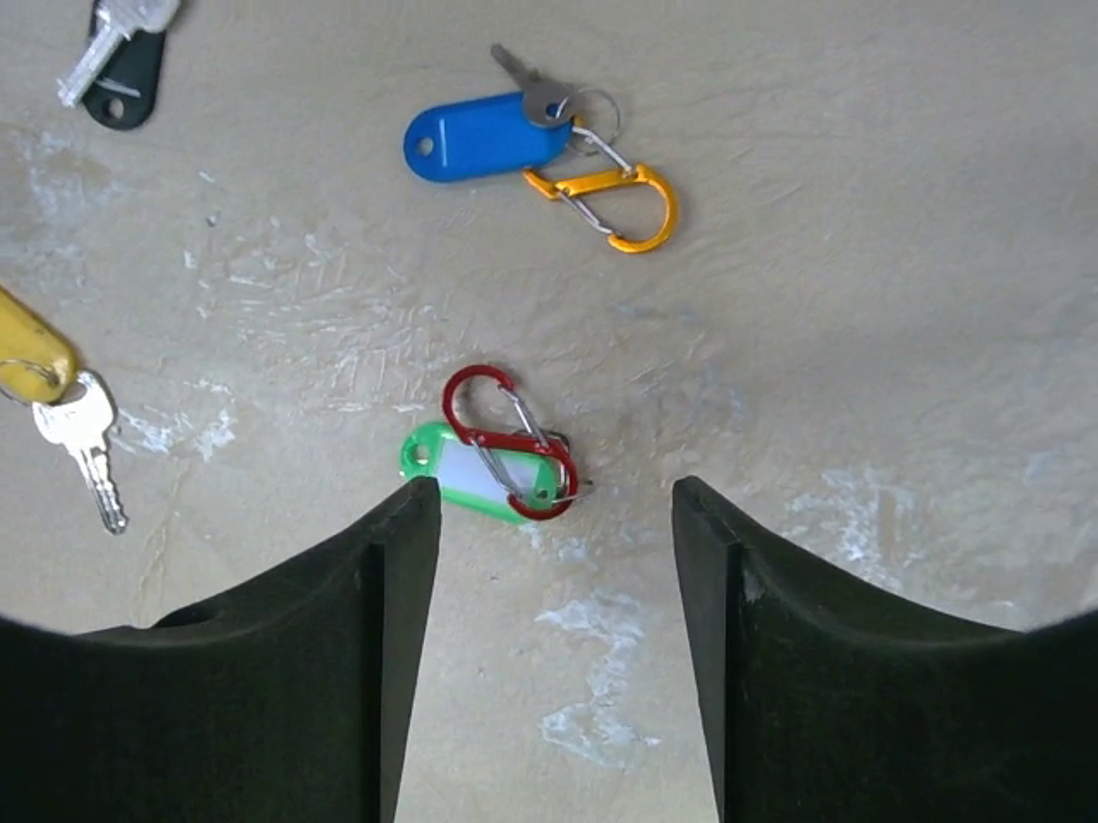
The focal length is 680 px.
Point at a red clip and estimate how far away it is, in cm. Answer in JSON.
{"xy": [532, 441], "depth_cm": 19.7}
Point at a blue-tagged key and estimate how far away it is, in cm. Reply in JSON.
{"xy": [474, 138], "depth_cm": 18.9}
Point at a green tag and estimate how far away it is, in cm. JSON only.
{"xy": [433, 453], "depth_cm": 20.4}
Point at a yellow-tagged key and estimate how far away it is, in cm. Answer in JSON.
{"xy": [36, 359], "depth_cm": 20.9}
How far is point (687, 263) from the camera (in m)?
0.193
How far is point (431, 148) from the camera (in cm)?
19.3
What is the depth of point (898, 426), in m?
0.193
